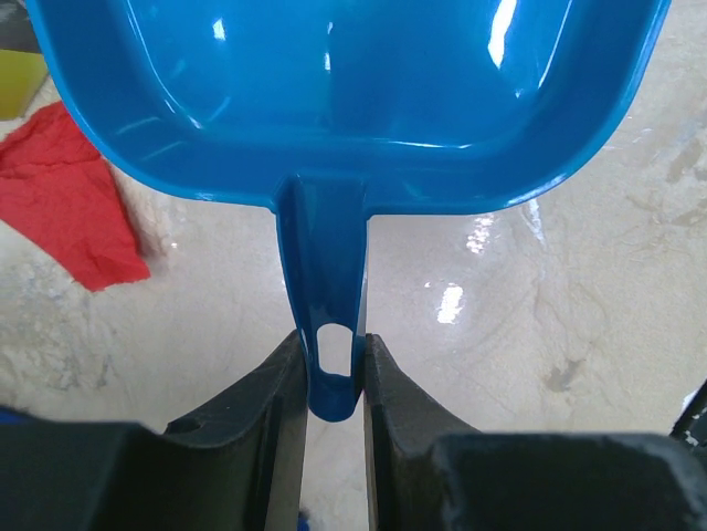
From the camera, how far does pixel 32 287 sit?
0.796 feet

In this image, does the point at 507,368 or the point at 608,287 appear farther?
the point at 507,368

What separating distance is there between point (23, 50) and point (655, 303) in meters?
0.303

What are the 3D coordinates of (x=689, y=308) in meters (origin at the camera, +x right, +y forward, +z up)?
(0.163, 0.211, -0.019)

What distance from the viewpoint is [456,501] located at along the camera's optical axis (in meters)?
0.033

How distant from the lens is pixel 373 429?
0.076m

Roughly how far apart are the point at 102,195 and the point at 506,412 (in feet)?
0.795

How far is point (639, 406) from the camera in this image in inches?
9.21

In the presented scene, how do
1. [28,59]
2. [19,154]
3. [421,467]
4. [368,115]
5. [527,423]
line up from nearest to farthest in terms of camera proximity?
1. [421,467]
2. [368,115]
3. [28,59]
4. [19,154]
5. [527,423]

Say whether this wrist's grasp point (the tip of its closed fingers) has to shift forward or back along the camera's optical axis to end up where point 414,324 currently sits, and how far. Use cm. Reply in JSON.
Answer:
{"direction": "forward", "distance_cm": 8.0}

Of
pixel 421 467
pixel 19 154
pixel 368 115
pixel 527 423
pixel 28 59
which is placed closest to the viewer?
pixel 421 467

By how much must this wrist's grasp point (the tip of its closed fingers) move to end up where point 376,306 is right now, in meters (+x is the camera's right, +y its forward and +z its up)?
(0.016, 0.078, 0.005)

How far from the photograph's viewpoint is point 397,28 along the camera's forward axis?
98 millimetres

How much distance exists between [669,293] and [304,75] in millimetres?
204

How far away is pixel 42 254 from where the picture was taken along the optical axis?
0.234m

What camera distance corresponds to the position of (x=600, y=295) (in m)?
0.213

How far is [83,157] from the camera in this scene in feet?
0.673

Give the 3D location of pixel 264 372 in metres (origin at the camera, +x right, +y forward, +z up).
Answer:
(-0.023, 0.102, -0.025)

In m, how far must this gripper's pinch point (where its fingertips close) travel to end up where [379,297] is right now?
0.078

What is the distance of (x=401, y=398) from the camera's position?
88 mm

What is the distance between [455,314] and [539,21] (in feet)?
0.500

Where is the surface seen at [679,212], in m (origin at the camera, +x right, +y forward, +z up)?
(0.146, 0.194, 0.026)

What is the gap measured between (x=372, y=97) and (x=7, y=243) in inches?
9.32

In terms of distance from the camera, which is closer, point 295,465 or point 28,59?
point 295,465

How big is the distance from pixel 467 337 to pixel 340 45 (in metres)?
0.167

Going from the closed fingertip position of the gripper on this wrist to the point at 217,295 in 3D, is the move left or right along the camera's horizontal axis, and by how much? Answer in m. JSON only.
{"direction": "left", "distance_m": 0.070}

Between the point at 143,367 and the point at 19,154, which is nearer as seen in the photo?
the point at 19,154
